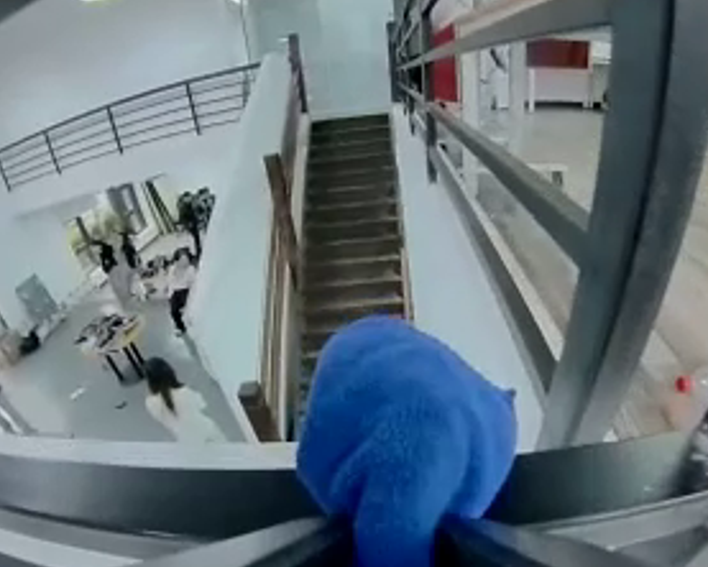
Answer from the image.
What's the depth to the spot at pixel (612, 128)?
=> 0.21 m
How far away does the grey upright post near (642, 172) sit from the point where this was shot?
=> 0.18 m
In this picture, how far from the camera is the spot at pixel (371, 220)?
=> 4.63 m
